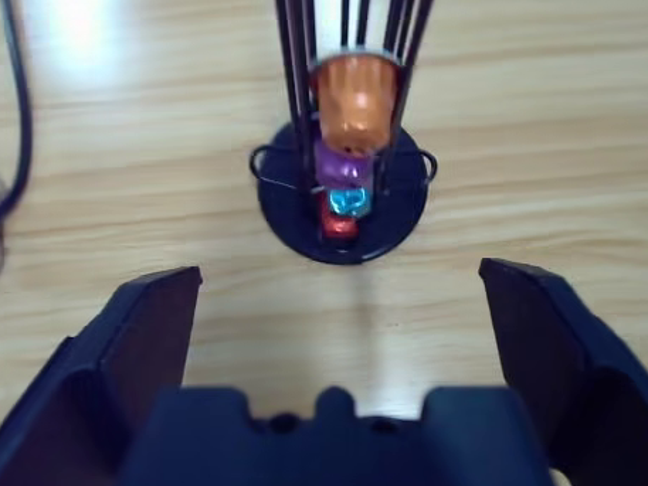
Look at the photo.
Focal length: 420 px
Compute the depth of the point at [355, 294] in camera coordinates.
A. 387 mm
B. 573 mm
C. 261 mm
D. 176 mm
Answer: C. 261 mm
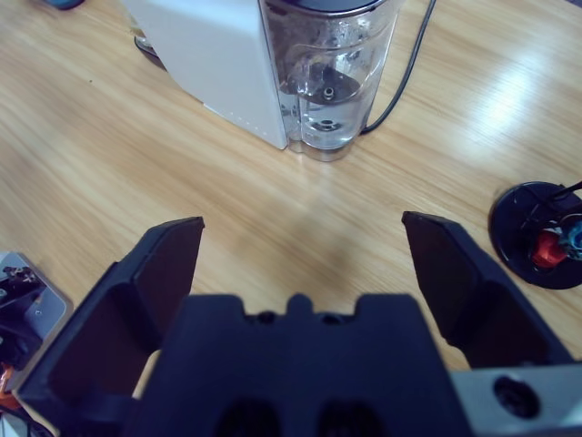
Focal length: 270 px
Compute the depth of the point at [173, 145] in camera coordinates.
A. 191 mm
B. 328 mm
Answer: B. 328 mm
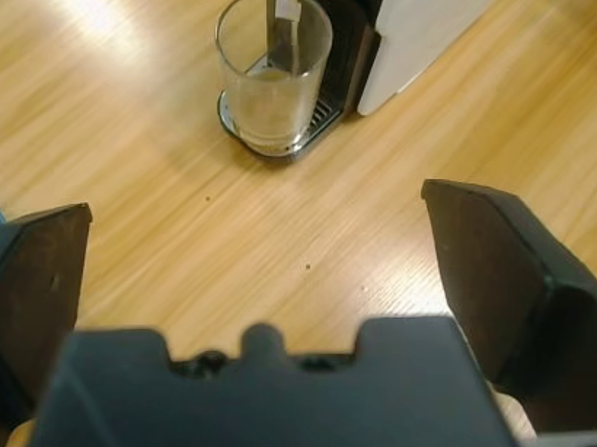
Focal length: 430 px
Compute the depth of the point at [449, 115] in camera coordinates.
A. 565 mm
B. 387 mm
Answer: B. 387 mm
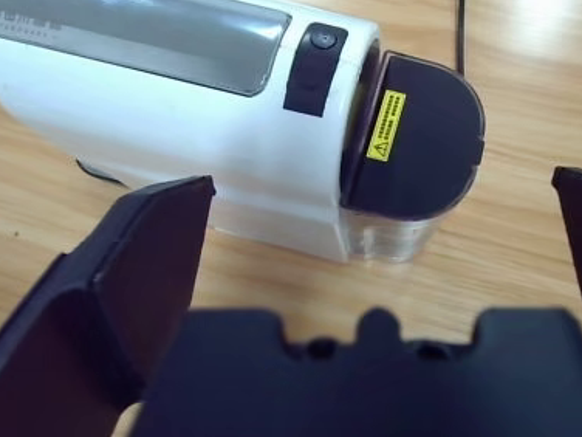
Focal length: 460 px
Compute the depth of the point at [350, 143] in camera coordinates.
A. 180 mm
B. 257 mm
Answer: B. 257 mm
